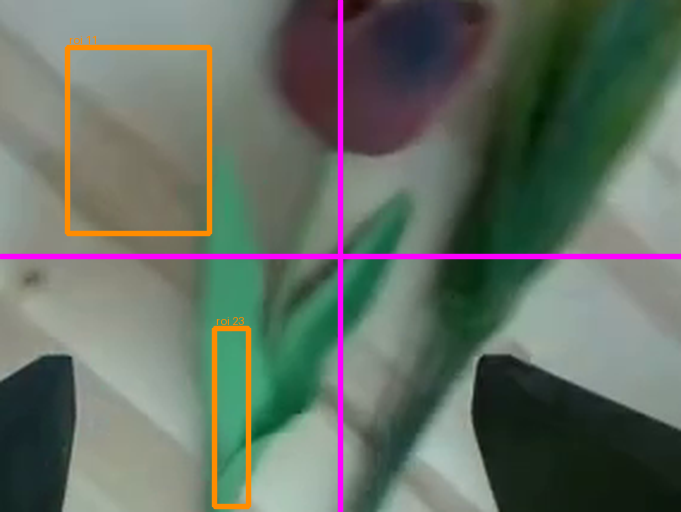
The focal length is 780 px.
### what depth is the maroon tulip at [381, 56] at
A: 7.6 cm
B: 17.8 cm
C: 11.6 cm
B

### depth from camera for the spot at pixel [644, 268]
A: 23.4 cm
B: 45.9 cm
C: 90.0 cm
A

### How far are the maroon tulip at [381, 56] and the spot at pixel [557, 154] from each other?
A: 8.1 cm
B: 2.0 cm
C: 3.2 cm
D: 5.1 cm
D

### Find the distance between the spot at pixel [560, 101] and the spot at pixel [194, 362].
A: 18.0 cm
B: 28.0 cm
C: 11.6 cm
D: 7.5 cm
C

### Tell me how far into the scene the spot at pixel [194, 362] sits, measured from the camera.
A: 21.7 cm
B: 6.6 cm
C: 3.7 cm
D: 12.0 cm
A

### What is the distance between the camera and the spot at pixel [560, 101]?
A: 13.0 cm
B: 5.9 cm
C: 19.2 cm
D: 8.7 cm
C

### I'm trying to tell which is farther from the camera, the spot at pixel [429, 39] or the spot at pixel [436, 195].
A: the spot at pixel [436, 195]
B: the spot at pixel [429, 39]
A

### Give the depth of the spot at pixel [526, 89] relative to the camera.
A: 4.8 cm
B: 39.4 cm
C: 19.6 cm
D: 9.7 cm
C

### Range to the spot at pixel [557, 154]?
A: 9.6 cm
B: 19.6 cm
B

